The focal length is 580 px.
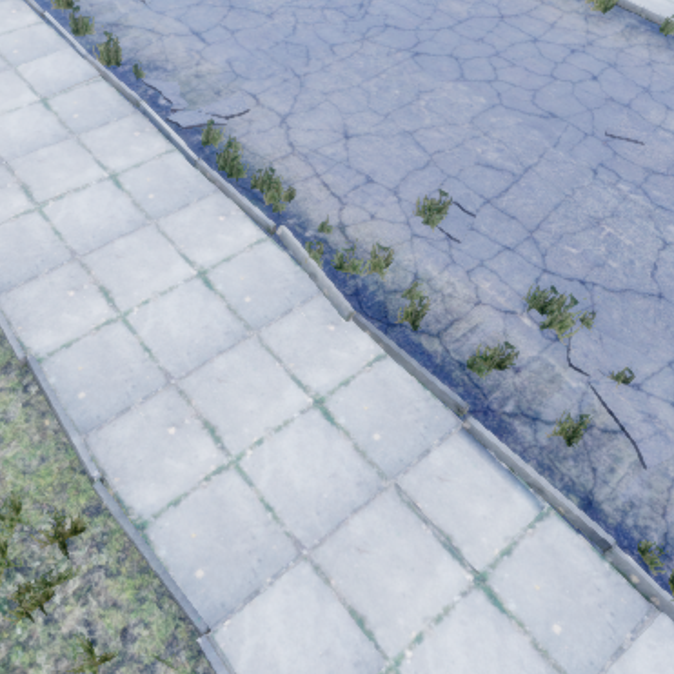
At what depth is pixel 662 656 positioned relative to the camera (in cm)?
495

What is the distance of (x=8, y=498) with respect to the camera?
466 cm

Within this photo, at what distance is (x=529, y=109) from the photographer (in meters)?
9.09

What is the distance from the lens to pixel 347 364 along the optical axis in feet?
19.7

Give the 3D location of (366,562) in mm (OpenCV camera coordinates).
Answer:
(197, 1847, 4951)

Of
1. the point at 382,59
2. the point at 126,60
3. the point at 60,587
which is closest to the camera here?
the point at 60,587

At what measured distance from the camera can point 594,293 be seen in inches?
280

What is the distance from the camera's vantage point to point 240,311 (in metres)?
6.16

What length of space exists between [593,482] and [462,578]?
63.3 inches

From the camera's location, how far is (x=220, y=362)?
5762 millimetres

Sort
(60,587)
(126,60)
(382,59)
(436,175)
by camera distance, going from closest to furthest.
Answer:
1. (60,587)
2. (436,175)
3. (126,60)
4. (382,59)

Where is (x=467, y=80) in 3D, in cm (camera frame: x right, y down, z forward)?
(197, -401, 934)

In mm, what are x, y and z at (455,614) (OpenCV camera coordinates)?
(879, 2177, 4857)

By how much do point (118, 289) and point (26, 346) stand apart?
112cm

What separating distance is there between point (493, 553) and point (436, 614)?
71 centimetres

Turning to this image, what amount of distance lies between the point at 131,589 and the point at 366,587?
6.13ft

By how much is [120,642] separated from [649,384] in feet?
18.2

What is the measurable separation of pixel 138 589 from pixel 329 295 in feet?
11.2

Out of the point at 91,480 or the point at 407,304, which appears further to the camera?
the point at 407,304

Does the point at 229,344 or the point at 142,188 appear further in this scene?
the point at 142,188

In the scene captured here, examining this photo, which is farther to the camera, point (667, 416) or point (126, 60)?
point (126, 60)

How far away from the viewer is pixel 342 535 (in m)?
5.04

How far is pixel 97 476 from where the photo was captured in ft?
15.6
